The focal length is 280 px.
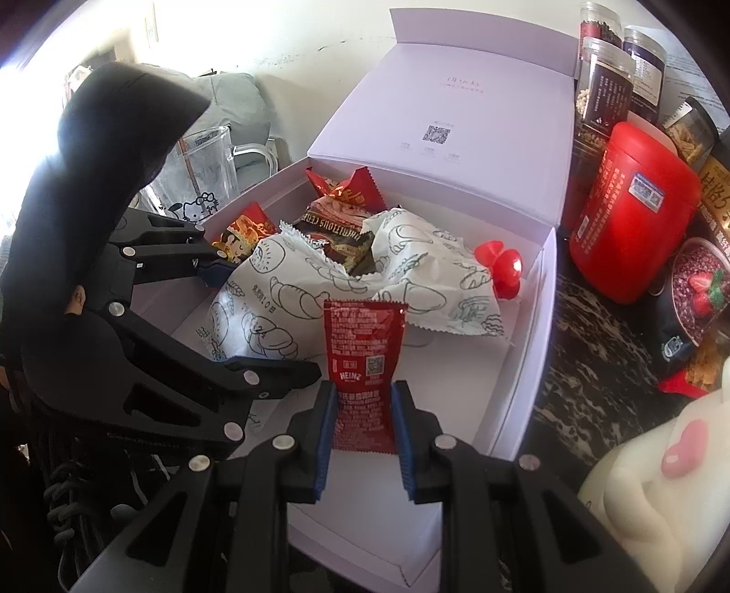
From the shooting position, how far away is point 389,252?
0.520ft

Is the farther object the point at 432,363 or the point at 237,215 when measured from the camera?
the point at 237,215

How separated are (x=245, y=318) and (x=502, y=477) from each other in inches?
5.09

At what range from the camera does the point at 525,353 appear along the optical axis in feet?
0.409

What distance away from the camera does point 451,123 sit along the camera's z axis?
0.187m

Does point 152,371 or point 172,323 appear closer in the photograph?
point 152,371

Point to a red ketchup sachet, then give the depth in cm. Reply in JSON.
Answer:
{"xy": [362, 365], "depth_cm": 12.1}

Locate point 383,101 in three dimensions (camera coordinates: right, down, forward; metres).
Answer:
(0.020, -0.207, 0.213)

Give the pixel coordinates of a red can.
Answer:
(631, 219)

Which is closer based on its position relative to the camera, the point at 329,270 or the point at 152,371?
the point at 152,371

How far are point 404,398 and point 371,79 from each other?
1.026ft

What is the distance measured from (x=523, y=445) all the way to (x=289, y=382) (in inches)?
5.32

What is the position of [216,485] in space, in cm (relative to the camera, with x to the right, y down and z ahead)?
(-4.1, 4.7, 6.0)

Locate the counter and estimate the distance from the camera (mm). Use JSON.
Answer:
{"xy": [588, 356], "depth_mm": 159}

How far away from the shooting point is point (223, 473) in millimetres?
65

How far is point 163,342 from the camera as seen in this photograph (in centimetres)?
8.2

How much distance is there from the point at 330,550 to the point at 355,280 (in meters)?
0.122

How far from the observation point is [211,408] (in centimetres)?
9.0

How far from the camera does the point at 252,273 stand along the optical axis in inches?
5.49

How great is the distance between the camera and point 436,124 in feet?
0.627
